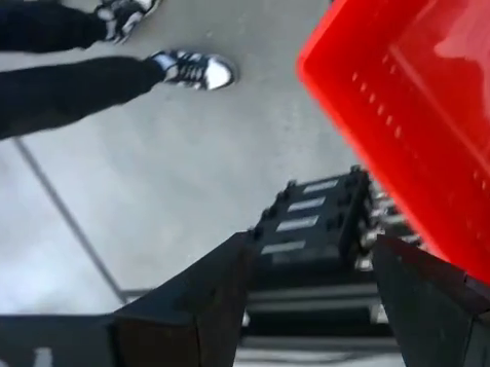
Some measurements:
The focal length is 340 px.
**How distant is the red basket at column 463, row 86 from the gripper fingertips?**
0.126 meters

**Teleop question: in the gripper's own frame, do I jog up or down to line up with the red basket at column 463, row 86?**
up

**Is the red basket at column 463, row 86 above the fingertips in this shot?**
yes

